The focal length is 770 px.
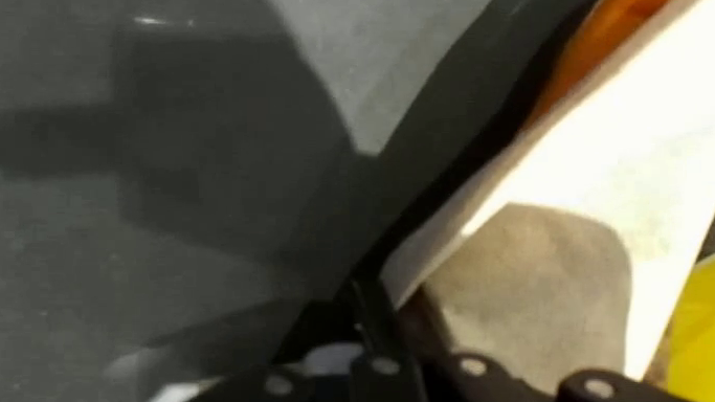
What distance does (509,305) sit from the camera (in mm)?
177

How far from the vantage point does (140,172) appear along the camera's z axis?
166mm

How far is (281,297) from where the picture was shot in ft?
0.596

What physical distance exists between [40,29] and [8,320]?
0.207ft

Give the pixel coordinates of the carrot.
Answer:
[629,1]

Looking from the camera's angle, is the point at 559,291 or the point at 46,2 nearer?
the point at 46,2

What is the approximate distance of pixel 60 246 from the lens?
161 mm

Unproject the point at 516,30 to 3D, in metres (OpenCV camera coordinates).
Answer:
(0.037, -0.040, 0.194)

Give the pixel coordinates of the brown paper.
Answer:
(635, 152)

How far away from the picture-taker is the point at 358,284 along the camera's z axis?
0.544 feet

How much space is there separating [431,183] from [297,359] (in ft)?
0.176

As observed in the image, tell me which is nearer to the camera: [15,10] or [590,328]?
[15,10]

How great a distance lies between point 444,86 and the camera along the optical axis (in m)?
0.189

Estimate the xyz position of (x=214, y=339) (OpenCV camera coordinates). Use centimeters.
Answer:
(-3.4, 3.3, 17.7)

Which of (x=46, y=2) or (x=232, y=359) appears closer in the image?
(x=46, y=2)

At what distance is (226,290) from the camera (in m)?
0.177

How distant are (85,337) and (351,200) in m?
0.070

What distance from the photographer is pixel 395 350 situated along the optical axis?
0.135 meters

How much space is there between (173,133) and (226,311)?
0.142ft
